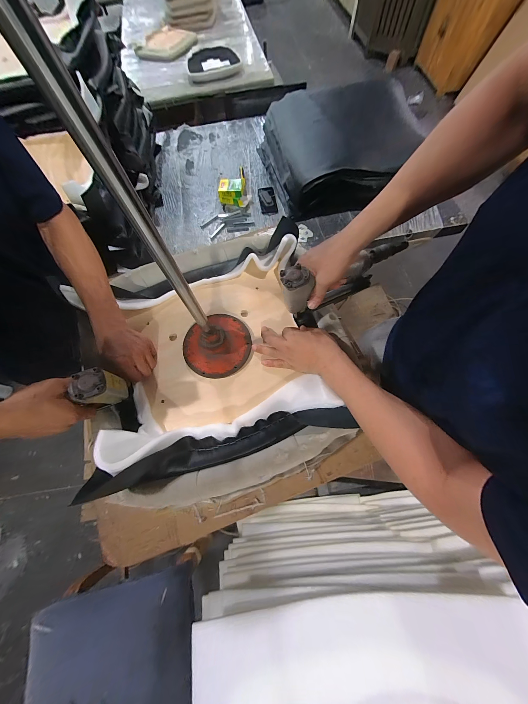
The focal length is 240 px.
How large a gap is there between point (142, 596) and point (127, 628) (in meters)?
0.073

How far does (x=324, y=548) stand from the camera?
2.287 feet

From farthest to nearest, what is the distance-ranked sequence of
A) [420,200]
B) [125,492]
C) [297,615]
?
[297,615], [125,492], [420,200]

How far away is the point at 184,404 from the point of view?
0.473 meters

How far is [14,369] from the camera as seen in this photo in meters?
0.567

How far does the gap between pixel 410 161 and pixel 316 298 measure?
222 millimetres

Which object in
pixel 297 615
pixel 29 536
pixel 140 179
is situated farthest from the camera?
pixel 29 536

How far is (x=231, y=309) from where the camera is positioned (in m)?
0.544

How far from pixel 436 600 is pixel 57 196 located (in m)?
1.042

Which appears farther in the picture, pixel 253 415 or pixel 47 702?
pixel 47 702

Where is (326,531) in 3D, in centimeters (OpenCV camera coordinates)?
(21.8, 62.8, 82.2)

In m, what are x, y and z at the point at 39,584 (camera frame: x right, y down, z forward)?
(-1.197, 1.239, 1.252)

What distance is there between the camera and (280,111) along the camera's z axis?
3.547 feet

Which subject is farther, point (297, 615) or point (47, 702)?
point (47, 702)

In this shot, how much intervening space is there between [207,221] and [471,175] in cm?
105.0

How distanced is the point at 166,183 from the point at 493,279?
58.20 inches

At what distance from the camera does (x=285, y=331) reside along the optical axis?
492mm

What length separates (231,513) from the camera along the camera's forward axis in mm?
444

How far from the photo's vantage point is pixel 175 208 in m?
1.148

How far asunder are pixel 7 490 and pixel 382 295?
2.509m

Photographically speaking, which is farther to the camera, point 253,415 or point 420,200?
point 253,415

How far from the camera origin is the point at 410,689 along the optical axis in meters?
0.390

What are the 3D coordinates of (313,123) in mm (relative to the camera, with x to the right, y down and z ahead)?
(215, -991, 1018)
